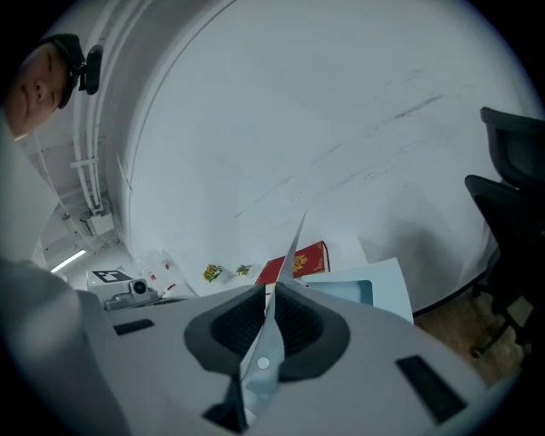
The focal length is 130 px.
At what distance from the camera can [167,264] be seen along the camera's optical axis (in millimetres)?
1095

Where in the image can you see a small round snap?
(262, 364)

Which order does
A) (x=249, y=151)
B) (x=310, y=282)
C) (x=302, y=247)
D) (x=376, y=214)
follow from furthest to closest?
(x=302, y=247) → (x=249, y=151) → (x=376, y=214) → (x=310, y=282)

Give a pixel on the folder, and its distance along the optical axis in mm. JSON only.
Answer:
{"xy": [311, 258], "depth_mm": 415}

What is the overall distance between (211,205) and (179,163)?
1.079 ft

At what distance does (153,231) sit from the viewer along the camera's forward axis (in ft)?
3.562

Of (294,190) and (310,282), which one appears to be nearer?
(310,282)

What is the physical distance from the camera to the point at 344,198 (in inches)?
15.71

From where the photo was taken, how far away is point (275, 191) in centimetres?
47.9

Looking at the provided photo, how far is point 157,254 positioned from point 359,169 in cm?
169.2

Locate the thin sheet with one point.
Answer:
[289, 256]

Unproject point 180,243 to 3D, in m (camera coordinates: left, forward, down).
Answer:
(0.747, 0.907, 0.207)

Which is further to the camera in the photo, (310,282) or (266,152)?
(266,152)

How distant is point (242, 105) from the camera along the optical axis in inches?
15.44

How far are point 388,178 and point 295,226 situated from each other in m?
0.372

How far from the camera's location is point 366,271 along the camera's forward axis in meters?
0.219

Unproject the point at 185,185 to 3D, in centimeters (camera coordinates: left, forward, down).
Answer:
(49.8, 64.6, -19.2)

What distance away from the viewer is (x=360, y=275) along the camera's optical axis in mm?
220

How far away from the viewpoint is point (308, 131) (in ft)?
1.188

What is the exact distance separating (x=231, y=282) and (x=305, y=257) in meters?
0.536
